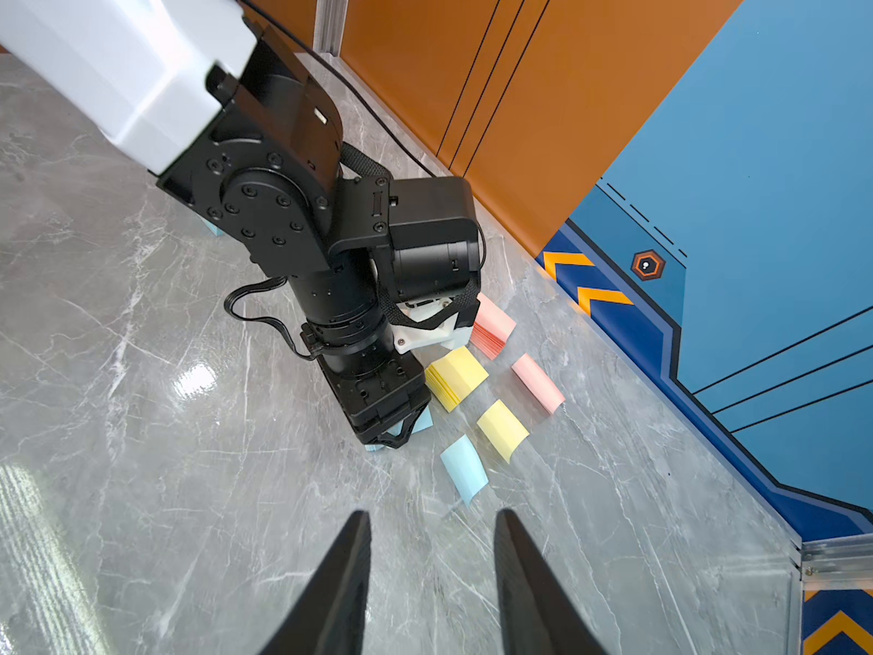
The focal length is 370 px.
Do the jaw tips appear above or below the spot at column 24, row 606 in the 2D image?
In the 2D image, the jaw tips are above the spot at column 24, row 606.
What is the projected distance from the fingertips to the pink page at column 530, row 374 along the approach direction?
34 cm forward.
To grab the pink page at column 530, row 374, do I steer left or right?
Right, as far as I can tell.
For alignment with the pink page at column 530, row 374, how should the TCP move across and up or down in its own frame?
Move 12 cm right and 19 cm down.
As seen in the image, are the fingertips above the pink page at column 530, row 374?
No.
